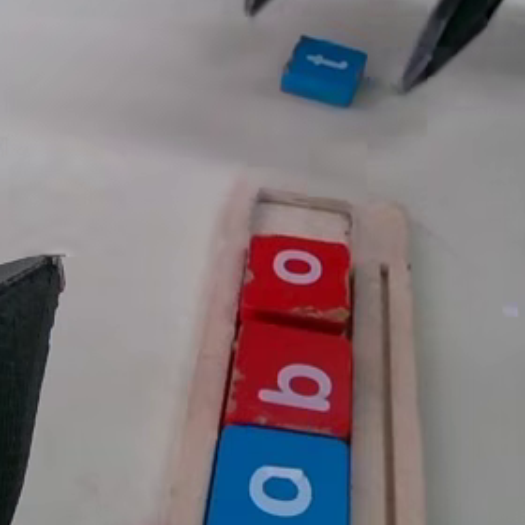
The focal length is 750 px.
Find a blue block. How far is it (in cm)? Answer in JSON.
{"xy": [278, 494], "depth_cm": 16.9}
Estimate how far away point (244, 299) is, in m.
0.208
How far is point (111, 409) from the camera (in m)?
0.188
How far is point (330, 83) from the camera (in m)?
0.297
